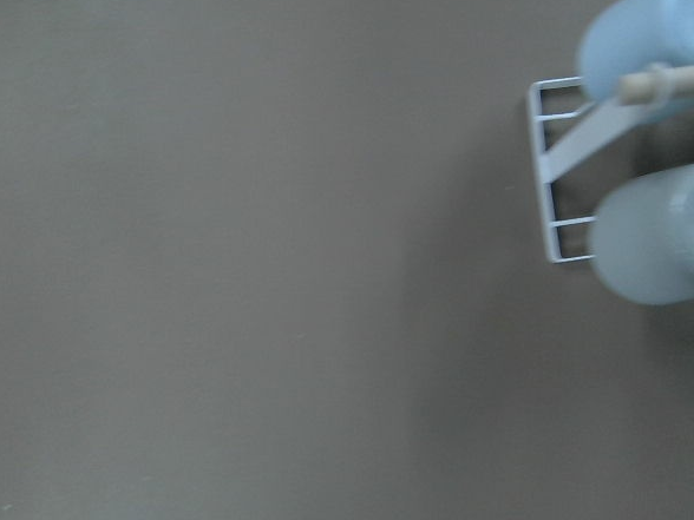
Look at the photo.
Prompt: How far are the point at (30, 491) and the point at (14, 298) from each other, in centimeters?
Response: 15.1

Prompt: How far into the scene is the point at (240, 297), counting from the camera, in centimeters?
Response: 42.2

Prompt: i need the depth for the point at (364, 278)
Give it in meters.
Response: 0.409

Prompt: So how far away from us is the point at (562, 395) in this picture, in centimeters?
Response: 37.9

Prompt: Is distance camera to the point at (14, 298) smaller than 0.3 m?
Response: No

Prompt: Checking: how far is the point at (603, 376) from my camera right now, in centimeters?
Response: 37.6

